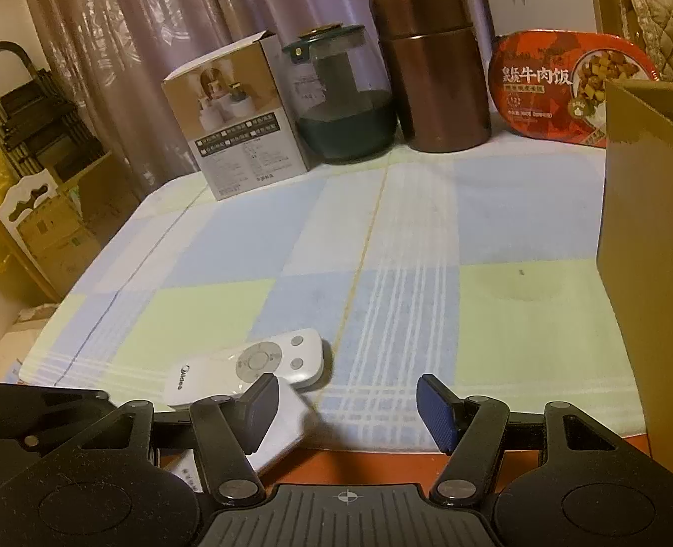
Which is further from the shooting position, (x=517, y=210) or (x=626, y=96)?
(x=517, y=210)

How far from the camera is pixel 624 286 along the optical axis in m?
0.16

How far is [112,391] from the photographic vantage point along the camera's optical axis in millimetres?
262

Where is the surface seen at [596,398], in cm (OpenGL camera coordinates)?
(13.1, -6.1, -14.7)

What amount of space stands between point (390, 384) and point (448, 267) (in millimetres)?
99

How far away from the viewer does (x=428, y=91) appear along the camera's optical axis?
14.16 inches

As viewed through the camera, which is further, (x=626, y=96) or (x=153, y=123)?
(x=153, y=123)

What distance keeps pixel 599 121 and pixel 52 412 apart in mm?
513

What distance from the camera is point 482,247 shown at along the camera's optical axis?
258 millimetres

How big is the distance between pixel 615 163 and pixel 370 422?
19.0 cm

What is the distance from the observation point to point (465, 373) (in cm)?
18.8

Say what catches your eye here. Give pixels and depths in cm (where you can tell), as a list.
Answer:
- white printed carton (239,117): 40.4 cm
- open cardboard box (672,257)
- green glass jar (343,97)
- brown metal canister (433,68): 34.0 cm
- red meal box (567,87): 30.8 cm

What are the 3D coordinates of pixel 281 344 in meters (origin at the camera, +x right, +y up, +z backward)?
(-0.034, -0.043, -0.225)

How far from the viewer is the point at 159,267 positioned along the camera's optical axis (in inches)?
15.46

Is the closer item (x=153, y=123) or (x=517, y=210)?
(x=517, y=210)

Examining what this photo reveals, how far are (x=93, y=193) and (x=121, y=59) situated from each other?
2.497 feet

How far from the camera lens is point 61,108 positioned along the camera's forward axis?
53.44 inches

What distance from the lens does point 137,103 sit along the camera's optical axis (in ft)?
4.41
